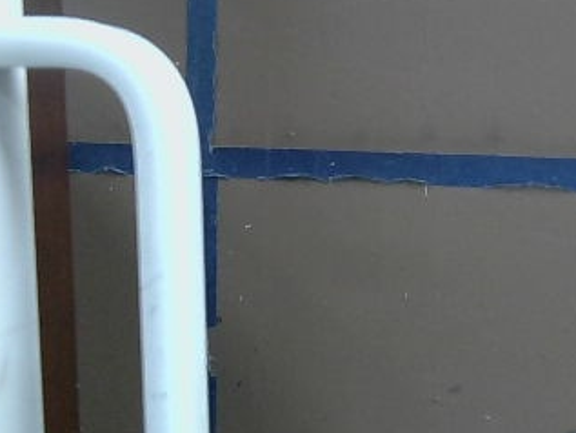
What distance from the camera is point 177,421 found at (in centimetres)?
12.6

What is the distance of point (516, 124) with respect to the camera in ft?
0.81

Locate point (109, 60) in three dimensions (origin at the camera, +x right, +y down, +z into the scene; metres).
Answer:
(-0.025, -0.022, 0.116)

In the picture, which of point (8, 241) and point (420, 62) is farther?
point (420, 62)

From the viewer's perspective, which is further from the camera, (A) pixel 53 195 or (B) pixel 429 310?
(B) pixel 429 310

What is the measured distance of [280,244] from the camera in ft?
0.88

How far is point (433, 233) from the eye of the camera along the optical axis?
258mm

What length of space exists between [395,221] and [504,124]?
4.4cm

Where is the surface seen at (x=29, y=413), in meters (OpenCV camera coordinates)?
(-0.042, 0.032, 0.141)

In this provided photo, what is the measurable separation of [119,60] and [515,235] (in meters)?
0.17

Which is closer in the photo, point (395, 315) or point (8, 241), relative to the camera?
point (8, 241)

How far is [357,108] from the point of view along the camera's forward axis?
257 mm

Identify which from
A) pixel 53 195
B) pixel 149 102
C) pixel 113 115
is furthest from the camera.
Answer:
pixel 113 115

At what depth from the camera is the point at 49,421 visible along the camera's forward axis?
0.501 ft

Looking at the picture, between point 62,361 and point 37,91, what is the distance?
0.05 meters

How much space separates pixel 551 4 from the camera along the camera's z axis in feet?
0.79

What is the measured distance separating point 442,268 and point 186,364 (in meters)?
0.15

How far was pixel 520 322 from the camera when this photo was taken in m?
0.26

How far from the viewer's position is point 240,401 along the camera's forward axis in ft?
0.92

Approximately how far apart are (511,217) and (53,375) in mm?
149

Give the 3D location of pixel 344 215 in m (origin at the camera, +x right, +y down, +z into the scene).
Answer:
(0.018, 0.000, 0.263)

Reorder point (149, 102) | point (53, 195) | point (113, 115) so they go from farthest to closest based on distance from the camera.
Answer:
point (113, 115)
point (53, 195)
point (149, 102)
